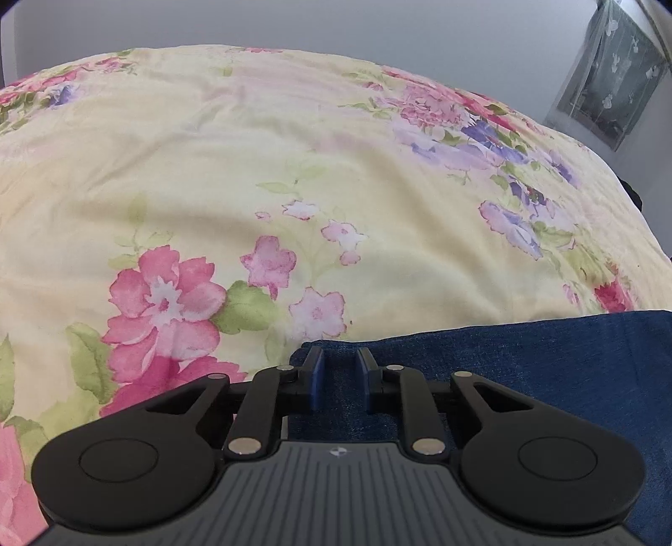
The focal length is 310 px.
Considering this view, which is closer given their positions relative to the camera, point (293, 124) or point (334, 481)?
point (334, 481)

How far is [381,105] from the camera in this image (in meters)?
0.36

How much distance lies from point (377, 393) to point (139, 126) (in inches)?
11.90

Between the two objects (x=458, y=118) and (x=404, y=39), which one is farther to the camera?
(x=404, y=39)

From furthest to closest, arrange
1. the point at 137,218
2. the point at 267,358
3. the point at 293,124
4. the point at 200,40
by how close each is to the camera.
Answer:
the point at 200,40 → the point at 293,124 → the point at 137,218 → the point at 267,358

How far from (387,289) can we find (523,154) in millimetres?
378

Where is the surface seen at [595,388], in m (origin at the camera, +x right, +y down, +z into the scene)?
(0.180, 0.075, 0.154)

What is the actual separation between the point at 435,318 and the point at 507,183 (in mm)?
217

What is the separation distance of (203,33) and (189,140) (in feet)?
5.25

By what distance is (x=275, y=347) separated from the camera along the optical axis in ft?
0.48

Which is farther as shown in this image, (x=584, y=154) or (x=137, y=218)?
(x=584, y=154)

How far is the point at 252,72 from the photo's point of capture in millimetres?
358

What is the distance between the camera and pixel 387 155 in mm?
261

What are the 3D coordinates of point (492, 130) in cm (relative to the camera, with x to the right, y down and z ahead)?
(24.1, -23.3, 40.4)

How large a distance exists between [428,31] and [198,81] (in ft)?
4.83

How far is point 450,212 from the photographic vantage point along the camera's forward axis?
229mm

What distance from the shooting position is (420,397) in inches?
3.22

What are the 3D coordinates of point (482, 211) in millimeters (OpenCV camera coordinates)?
(123, -59, 243)

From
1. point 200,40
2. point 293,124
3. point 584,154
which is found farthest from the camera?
point 200,40

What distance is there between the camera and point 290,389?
0.311 feet

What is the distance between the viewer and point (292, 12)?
111.0 cm

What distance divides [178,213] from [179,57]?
0.43 meters

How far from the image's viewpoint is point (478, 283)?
0.20m
